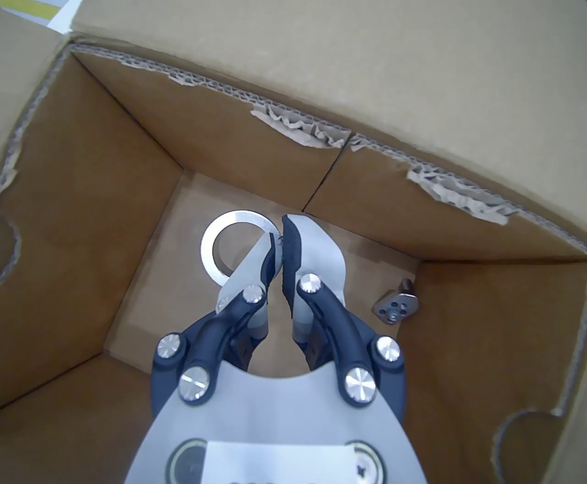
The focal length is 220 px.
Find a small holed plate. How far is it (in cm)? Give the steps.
Position in the image: (395, 310)
Endpoints: (379, 319), (414, 292)
Size in the image = sqrt((414 - 379)^2 + (319 - 292)^2) = 44 px
Physical size ≈ 4.6 cm
Depth = focal length * physical size / size in the image = 220 * 4.6 / 44 = 23.0 cm
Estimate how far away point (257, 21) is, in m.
0.085
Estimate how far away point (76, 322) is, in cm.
16.9
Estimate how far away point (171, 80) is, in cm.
9.7
